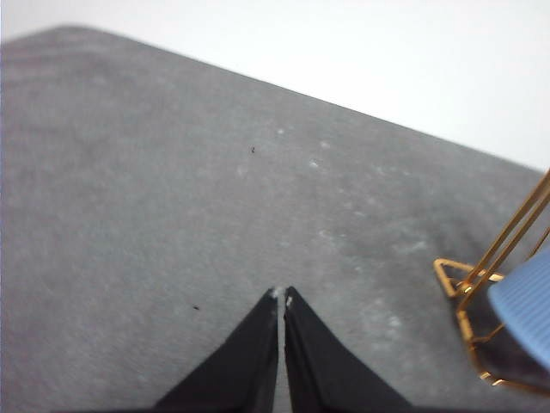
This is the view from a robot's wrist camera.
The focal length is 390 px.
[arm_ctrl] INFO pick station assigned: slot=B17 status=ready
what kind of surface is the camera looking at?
It's a mostly bare, dark grey surface with a few small marks and lighter scuffs.
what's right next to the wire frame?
A rounded blue object, partly out of view, is right up against the wire frame.
Sideways, where's the point at 523,300 compared to the fingertips in centimetres? No need to be exact. Digits only. Positive means right.
16
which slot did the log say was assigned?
The assigned slot is B17.
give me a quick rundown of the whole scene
The view is mostly empty, with black gripper fingers poking in at the bottom. At the right edge there's a gold-coloured wire frame and a smooth, rounded blue object, both cut off by the frame. A plain pale background shows along the top.
